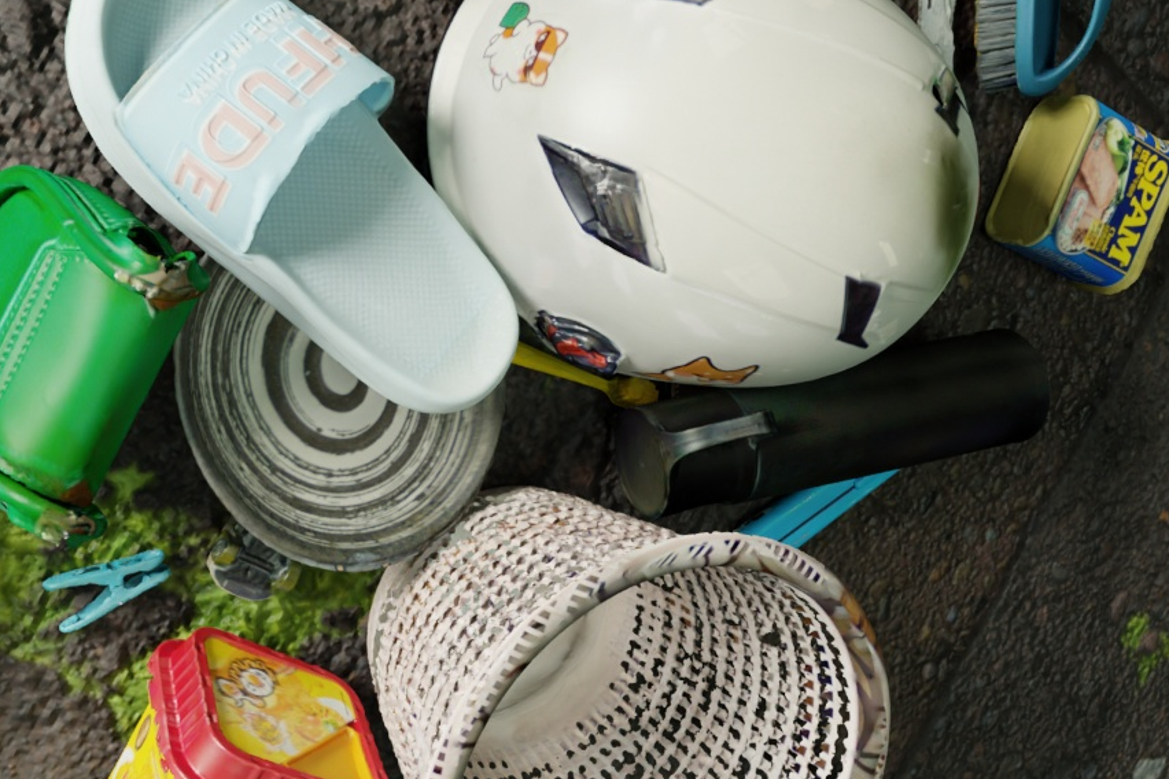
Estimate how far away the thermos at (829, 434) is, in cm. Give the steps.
Edge pixels: (615, 470), (1049, 371)
Real size across the view ≈ 24.0 cm
Size in pixels = √((1049 − 615)² + (470 − 371)²) = 445 px
Focal length ≈ 1260 px
Depth = focal length × real size / size in pixels = 1260 × 24.0 / 445 = 68.0 cm
